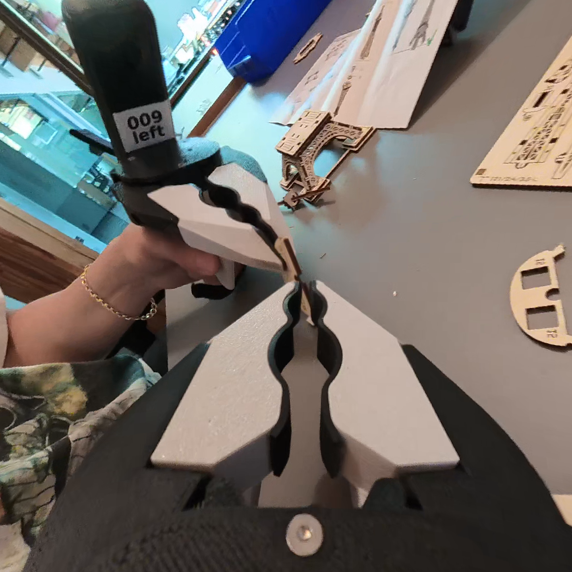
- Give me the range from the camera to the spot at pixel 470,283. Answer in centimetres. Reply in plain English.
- In this image, the depth of the spot at pixel 470,283 is roughly 14.8 centimetres.
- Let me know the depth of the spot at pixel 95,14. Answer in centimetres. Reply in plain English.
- The range from the camera to the spot at pixel 95,14 is 18.3 centimetres.
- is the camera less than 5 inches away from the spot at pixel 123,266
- Nope
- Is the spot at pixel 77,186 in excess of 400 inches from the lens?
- Nope
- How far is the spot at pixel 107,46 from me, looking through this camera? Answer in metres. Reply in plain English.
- The spot at pixel 107,46 sits 0.195 metres from the camera.
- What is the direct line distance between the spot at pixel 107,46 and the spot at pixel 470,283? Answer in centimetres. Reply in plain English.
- The distance of the spot at pixel 107,46 from the spot at pixel 470,283 is about 23.1 centimetres.
